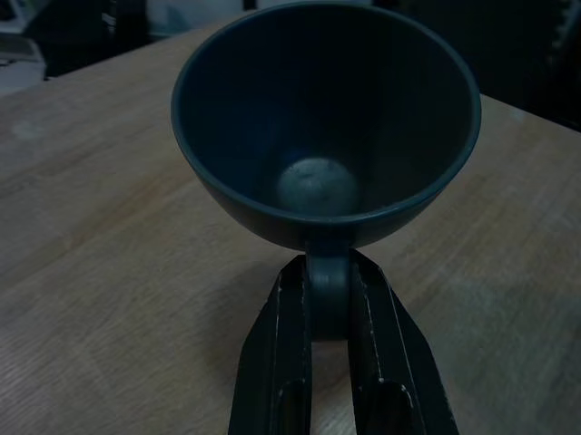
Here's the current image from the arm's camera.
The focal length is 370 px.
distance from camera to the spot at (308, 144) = 16.3cm.
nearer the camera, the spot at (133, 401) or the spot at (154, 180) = The spot at (133, 401).
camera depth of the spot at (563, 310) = 21.3cm.
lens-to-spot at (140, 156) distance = 27.7cm.
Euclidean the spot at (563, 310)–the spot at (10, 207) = 35.0cm.
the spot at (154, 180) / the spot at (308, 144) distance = 14.4cm.
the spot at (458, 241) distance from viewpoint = 24.4cm.
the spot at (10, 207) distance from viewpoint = 24.2cm.
